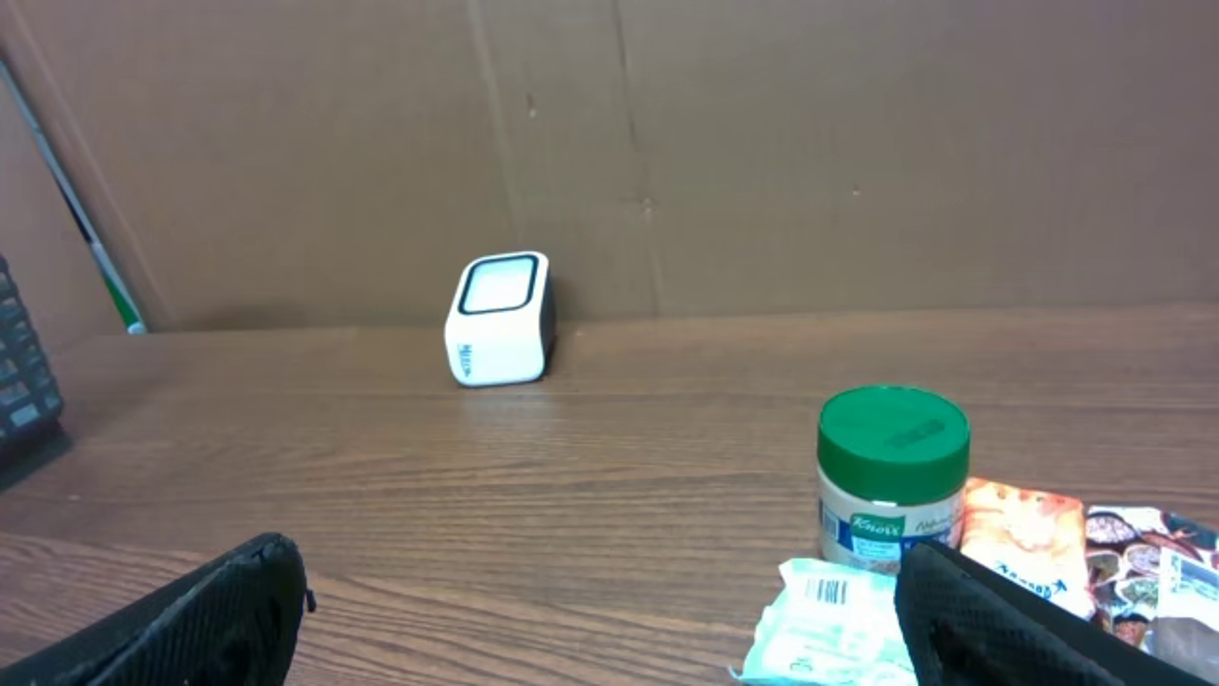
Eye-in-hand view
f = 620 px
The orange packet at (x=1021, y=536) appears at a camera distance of 284 mm.
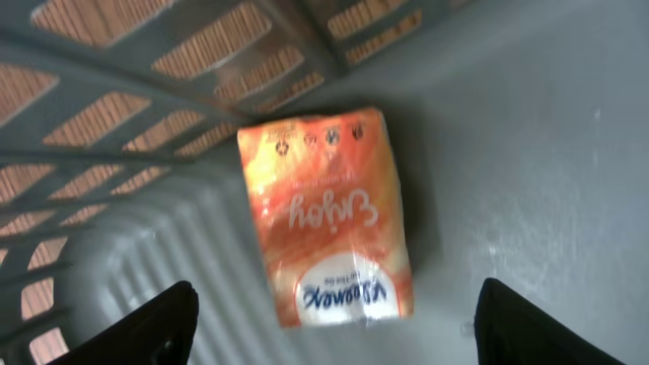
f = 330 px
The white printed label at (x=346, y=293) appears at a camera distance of 115 mm.
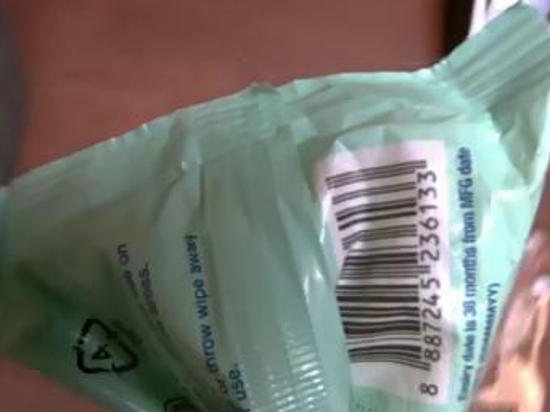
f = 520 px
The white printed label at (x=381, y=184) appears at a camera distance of 68 mm.
